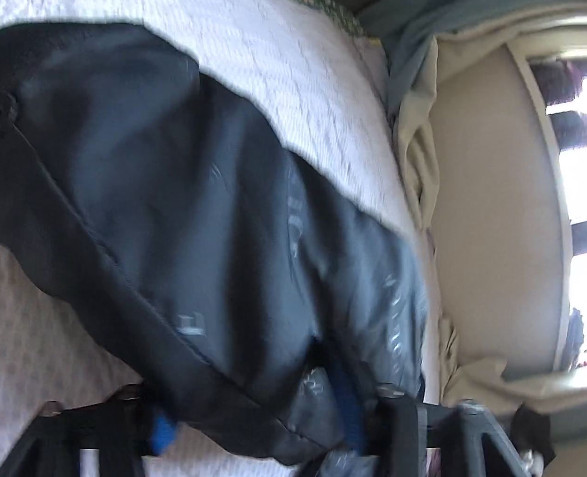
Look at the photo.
Estimate how far the spot at (x=304, y=397) lies from the spot at (x=158, y=340) in the physical scene.
Answer:
Approximately 57 millimeters.
Estimate how far the spot at (x=341, y=284) lies from the spot at (x=139, y=439) in the physical scene.
Answer:
Approximately 105 millimeters.
Estimate how far the spot at (x=420, y=156) lies from the spot at (x=33, y=141) in the physical scene.
Answer:
Approximately 811 millimeters.
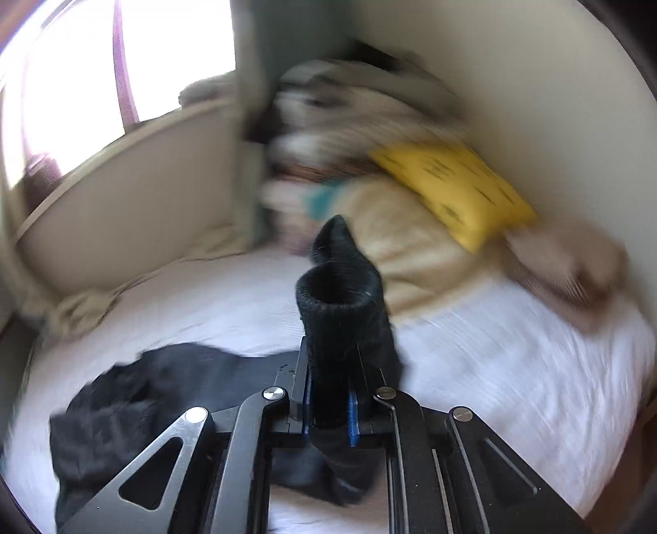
Estimate how far the spot at (x=352, y=146) lies from the spot at (x=119, y=214) in the physical scene.
Answer:
Approximately 879 millimeters.
Estimate how far the spot at (x=270, y=140) lies from the spot at (x=368, y=399) in the physical scene.
Answer:
Approximately 718 millimeters.
Estimate how far the spot at (x=446, y=180) lies from the spot at (x=408, y=307) in the physical scene.
Answer:
Approximately 255 millimeters.
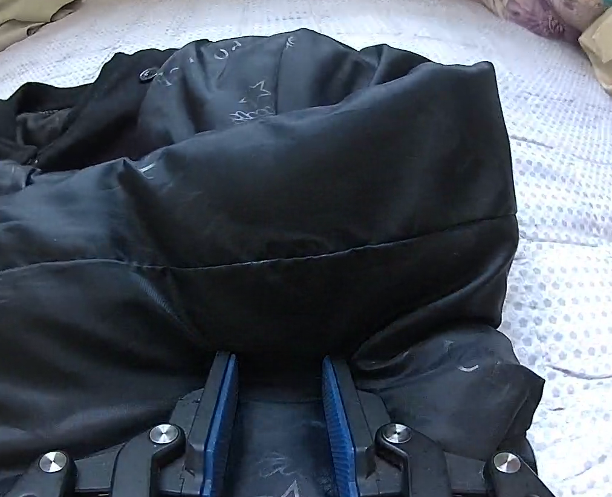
Estimate how far the spot at (x=273, y=60) lies from the spot at (x=183, y=90) in the physical scene.
Answer:
Approximately 51 millimeters.
Estimate how far the spot at (x=462, y=141) lies from the spot at (x=138, y=11) in the physical scene.
Answer:
Approximately 529 millimeters.
Estimate how far the spot at (x=74, y=259) lies from the spot at (x=529, y=104) in the physical scene.
Answer:
Approximately 301 millimeters.
